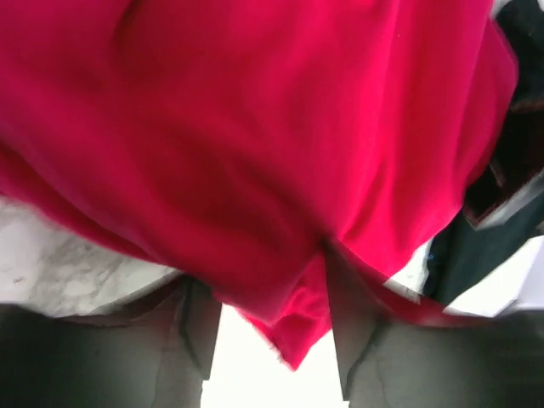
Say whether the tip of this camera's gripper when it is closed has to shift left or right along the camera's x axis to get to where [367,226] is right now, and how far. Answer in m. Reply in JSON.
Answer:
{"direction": "right", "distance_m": 0.046}

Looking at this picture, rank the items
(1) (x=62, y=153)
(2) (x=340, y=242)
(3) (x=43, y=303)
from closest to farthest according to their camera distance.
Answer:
1. (1) (x=62, y=153)
2. (3) (x=43, y=303)
3. (2) (x=340, y=242)

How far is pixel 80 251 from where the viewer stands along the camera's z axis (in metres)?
0.114

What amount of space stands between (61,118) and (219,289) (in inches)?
2.74

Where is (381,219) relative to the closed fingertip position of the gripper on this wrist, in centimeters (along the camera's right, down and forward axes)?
(5.4, -1.1, 1.7)

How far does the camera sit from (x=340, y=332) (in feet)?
0.315

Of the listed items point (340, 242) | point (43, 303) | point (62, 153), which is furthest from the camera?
point (340, 242)

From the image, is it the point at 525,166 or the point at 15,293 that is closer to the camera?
the point at 15,293

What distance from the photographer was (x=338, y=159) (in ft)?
0.432

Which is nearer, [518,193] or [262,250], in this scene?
[262,250]

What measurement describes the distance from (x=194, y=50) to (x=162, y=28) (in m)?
0.010

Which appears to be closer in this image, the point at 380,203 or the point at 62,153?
the point at 62,153

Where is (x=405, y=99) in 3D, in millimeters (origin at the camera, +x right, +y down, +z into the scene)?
(59, -48, 152)

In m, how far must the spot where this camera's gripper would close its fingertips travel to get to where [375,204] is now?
0.054

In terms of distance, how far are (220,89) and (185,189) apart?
1.35 inches

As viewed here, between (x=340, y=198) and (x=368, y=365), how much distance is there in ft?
0.258

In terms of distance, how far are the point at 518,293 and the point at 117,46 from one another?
778mm

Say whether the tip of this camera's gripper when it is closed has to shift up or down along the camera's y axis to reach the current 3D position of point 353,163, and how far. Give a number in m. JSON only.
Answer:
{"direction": "up", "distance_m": 0.036}

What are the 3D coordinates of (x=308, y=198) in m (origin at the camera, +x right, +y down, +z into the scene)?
(0.012, -0.003, 0.129)

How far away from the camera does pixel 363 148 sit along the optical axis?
0.137 m

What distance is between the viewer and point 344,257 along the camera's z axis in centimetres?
11.5

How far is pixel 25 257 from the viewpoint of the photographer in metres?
0.104

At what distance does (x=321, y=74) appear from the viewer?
121mm

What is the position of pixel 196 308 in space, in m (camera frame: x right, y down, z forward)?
(-0.020, 0.026, 0.085)

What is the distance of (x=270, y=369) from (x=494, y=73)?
20.8 cm

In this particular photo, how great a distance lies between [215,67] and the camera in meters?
0.103

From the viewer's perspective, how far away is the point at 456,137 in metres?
0.158
